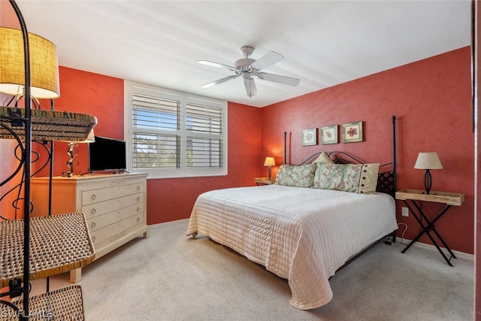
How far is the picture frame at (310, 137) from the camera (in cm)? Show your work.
Edges: (309, 128), (309, 146)
Actual span: about 34.3 cm
Apparent span = 146 - 128 = 18 px
Focal length: about 210 px
Depth = focal length * actual span / apparent span = 210 * 34.3 / 18 = 400.2 cm
